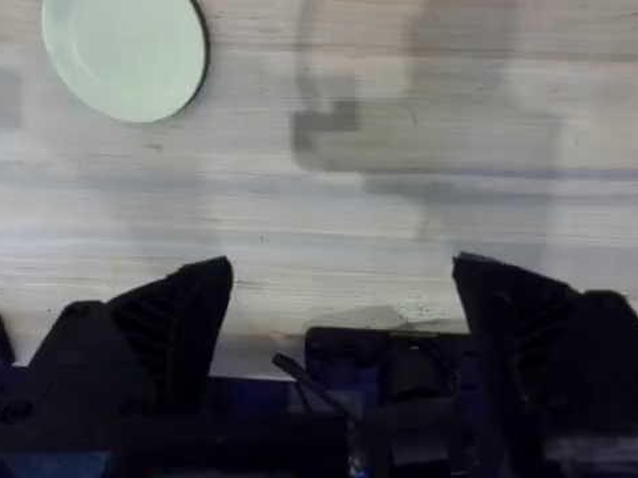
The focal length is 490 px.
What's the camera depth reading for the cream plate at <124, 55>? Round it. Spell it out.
thirty-five centimetres
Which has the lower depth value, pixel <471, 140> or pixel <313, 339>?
pixel <471, 140>
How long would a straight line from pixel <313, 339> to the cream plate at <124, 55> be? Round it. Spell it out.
twenty-eight centimetres
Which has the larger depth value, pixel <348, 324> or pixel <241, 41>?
pixel <348, 324>
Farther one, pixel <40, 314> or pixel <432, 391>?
pixel <40, 314>
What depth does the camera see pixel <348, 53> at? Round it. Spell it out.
thirty-four centimetres
